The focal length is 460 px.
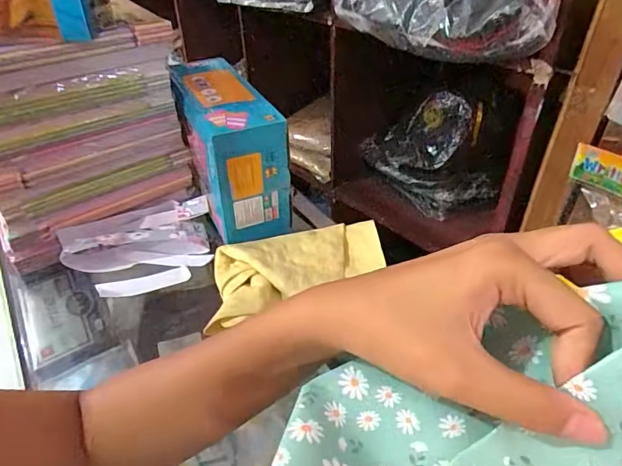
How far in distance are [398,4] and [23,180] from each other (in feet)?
1.57

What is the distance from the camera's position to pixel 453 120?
78.5 cm

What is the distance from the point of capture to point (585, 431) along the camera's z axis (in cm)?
16.8

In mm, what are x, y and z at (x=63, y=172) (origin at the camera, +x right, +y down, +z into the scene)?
(-263, -64, 485)

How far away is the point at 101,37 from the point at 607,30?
0.49 metres

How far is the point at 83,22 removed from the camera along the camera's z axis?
401mm

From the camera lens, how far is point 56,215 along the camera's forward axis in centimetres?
49.8

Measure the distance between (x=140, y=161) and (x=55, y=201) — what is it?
3.90 inches

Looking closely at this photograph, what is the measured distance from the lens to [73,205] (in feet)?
1.66

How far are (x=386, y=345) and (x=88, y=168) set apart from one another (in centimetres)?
42.6

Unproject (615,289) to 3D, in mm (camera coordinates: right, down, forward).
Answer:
(118, 22, 177)

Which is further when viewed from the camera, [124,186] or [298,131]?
[298,131]

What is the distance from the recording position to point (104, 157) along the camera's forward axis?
505mm

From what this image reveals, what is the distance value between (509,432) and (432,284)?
6.6cm

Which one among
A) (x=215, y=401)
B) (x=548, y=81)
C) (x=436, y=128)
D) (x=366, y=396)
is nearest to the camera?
(x=366, y=396)

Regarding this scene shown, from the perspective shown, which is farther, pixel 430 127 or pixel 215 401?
pixel 430 127

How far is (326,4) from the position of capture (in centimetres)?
70.6

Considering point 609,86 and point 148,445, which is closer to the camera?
point 148,445

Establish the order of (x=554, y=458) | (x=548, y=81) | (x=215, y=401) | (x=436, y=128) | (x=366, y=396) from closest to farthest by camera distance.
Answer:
(x=554, y=458)
(x=366, y=396)
(x=215, y=401)
(x=548, y=81)
(x=436, y=128)

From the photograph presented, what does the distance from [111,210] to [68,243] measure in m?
0.06

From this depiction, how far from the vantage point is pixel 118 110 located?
0.49m

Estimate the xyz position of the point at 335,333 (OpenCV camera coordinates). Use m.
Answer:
(0.011, 0.047, 0.213)

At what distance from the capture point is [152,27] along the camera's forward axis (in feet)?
1.50
